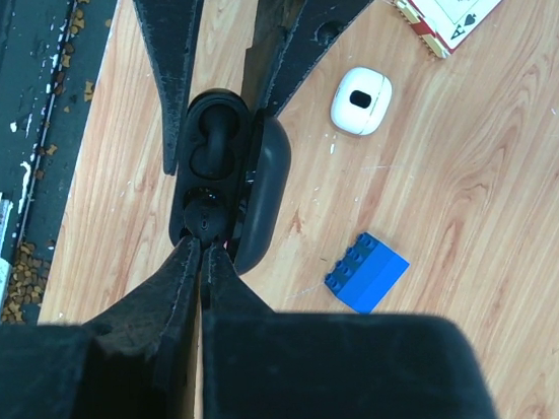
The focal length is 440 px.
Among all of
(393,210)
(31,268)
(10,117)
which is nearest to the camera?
(10,117)

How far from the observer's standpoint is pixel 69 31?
33.2cm

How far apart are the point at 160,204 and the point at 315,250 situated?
0.15 m

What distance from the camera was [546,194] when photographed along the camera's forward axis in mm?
469

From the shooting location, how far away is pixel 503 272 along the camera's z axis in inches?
18.93

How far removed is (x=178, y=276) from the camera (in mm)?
106

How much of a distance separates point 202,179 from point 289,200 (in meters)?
0.25

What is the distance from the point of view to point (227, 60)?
0.36m

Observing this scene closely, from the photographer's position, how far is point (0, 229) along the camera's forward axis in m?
0.35

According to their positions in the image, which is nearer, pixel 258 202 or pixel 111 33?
pixel 258 202

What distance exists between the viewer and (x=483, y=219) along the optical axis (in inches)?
18.06

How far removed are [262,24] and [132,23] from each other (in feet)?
0.71

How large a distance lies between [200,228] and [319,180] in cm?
25.3

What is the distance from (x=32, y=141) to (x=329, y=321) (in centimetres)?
37.0

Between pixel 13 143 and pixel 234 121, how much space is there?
27.0cm

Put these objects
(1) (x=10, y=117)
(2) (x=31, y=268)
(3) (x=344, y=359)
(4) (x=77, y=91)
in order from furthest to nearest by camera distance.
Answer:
(2) (x=31, y=268), (4) (x=77, y=91), (1) (x=10, y=117), (3) (x=344, y=359)

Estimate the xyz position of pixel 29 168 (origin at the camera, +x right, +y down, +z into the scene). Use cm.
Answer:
(-20.9, -3.4, 33.9)

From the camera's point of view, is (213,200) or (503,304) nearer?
(213,200)

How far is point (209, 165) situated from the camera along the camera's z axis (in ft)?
0.51

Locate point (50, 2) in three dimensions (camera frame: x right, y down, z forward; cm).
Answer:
(-17.8, -16.2, 31.3)

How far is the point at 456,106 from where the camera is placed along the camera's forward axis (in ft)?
1.38

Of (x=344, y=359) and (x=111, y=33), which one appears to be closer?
(x=344, y=359)

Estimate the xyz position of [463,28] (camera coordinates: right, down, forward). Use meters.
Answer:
(0.152, -0.151, 0.381)
